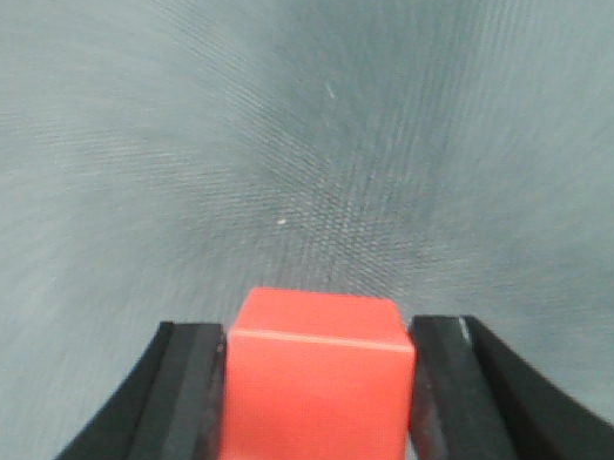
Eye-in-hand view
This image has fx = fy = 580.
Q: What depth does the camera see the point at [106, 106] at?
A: ~178 millimetres
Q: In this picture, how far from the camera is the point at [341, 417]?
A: ~107 millimetres
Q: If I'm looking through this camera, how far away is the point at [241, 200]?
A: ~180 millimetres
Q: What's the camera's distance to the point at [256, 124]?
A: ~179 millimetres
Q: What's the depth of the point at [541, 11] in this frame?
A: ~179 millimetres
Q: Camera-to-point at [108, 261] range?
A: ~181 millimetres
